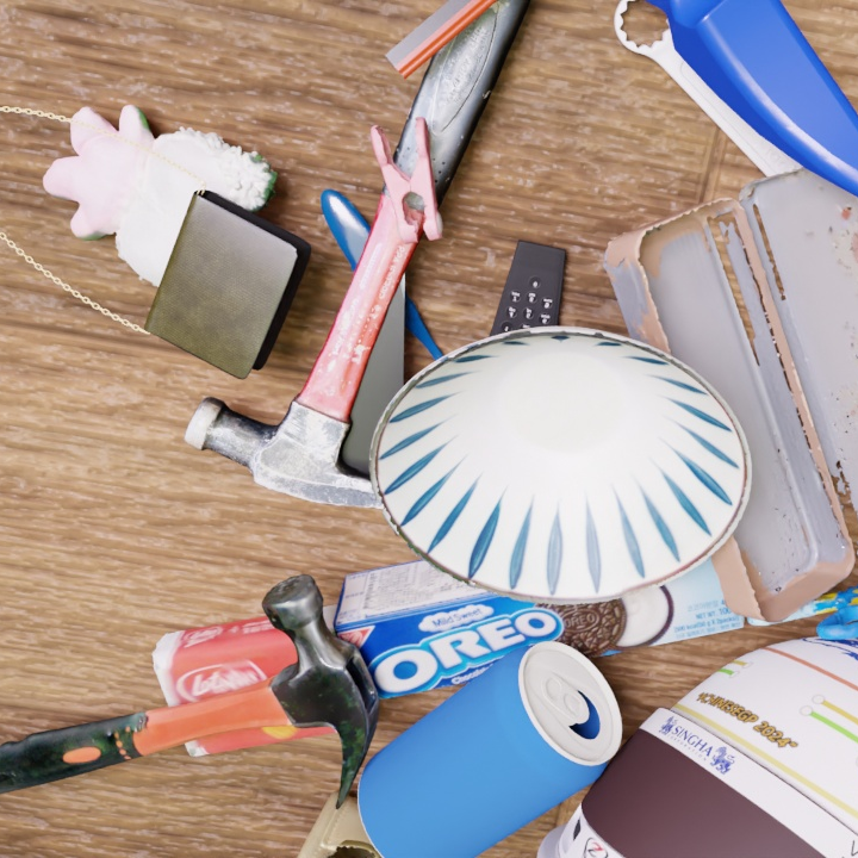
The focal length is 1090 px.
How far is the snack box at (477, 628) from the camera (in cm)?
62.5
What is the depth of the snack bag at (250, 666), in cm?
65.4
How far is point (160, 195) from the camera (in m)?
0.523
